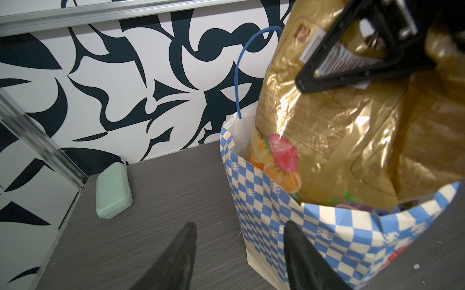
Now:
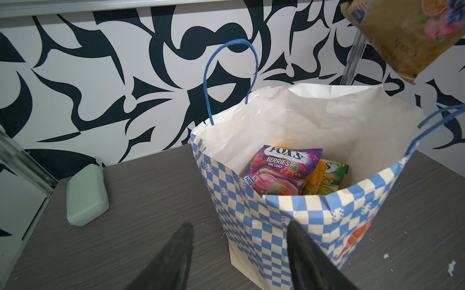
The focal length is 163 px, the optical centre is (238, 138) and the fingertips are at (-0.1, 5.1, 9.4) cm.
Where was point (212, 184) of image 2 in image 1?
[236, 183]
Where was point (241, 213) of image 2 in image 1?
[267, 217]
